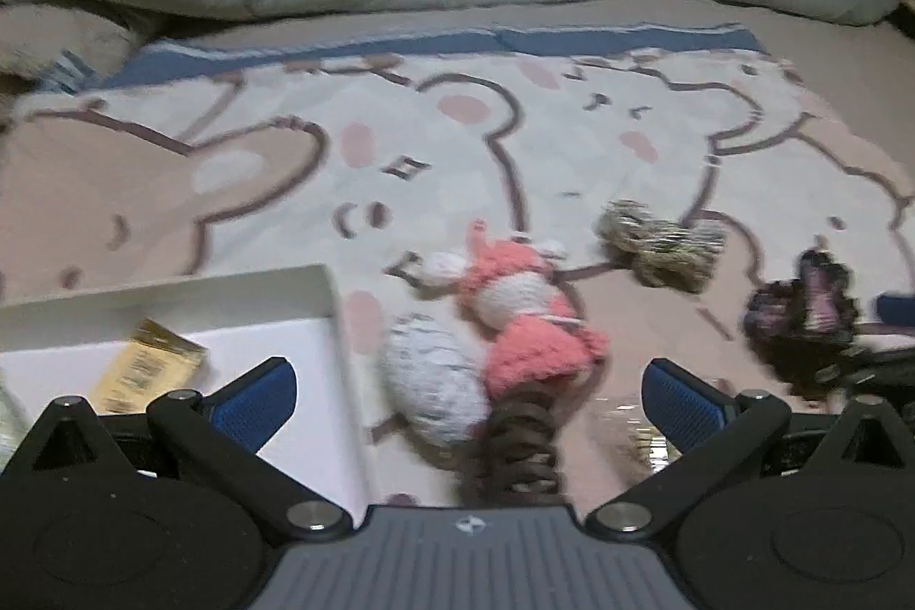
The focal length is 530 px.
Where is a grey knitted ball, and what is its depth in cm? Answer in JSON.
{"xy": [432, 378], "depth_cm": 25.5}
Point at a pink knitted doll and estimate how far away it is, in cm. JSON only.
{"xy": [520, 311], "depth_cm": 30.6}
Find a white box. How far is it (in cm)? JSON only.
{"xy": [133, 290], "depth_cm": 27.3}
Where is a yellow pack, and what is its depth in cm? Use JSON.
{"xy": [147, 364], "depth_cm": 26.0}
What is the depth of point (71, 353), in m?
0.276
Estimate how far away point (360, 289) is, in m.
0.347
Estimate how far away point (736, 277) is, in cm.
37.7
